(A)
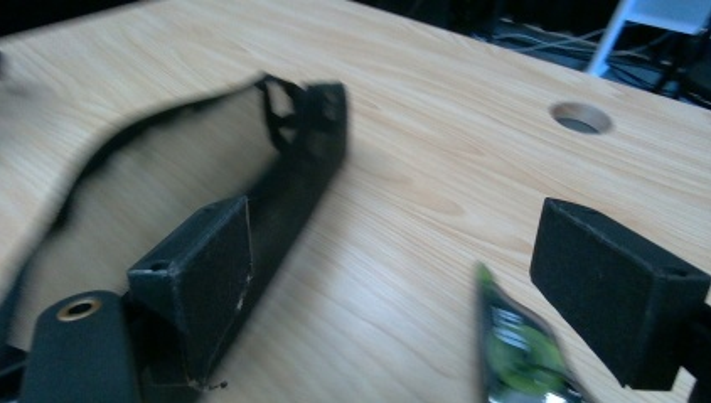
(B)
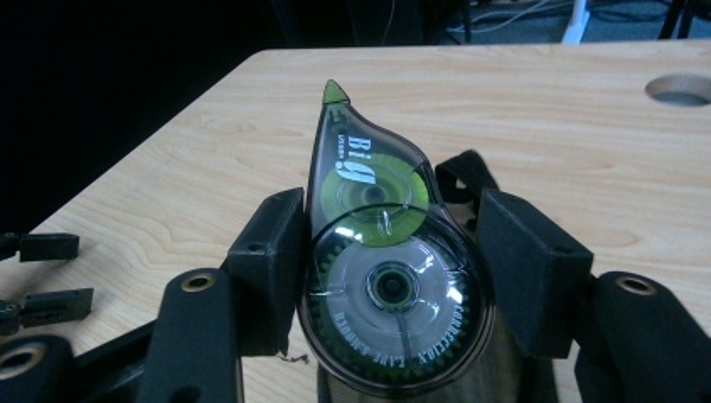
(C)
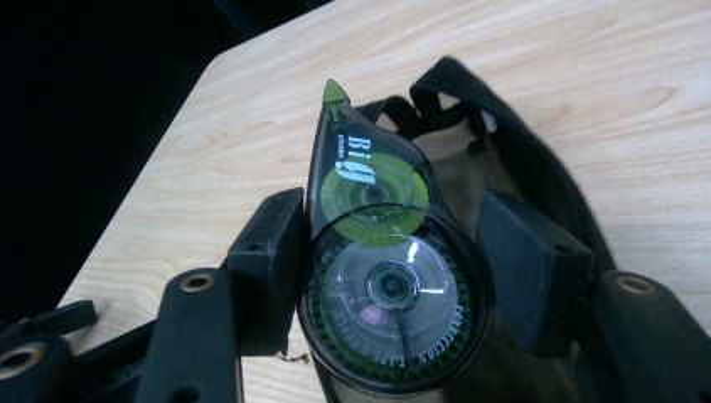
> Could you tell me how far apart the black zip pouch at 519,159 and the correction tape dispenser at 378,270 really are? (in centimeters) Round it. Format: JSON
{"result_cm": 13}
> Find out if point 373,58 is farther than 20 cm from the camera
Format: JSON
{"result": true}
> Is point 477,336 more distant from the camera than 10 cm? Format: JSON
{"result": false}
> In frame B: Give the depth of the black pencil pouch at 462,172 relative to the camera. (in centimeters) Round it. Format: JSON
{"result_cm": 20}
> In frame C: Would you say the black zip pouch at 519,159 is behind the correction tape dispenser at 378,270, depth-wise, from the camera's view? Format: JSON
{"result": true}
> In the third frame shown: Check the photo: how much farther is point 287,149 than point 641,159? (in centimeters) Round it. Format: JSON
{"result_cm": 16}
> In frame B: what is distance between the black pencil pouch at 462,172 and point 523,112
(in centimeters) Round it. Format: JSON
{"result_cm": 16}
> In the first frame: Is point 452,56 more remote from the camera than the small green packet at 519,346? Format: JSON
{"result": true}
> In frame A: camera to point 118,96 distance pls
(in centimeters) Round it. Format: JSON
{"result_cm": 34}
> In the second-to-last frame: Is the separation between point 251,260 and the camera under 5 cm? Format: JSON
{"result": false}
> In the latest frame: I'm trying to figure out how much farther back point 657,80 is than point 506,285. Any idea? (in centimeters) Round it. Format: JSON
{"result_cm": 10}
